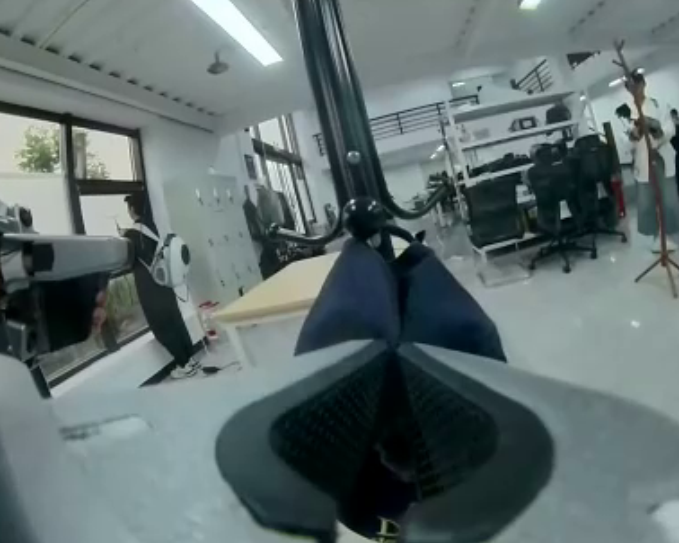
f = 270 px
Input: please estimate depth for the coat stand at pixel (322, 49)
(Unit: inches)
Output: 8.5
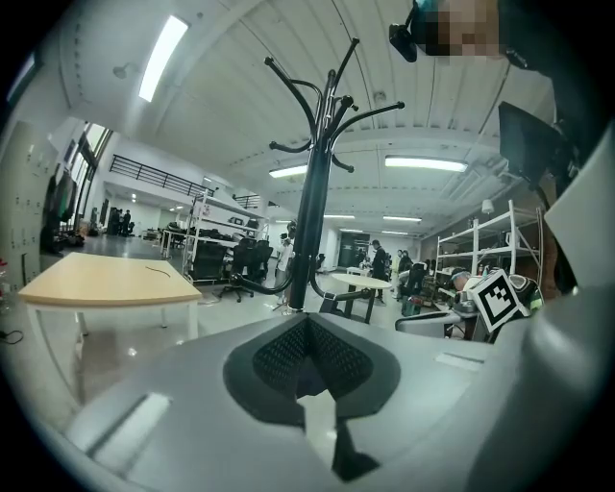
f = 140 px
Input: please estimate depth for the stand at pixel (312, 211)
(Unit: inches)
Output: 11.2
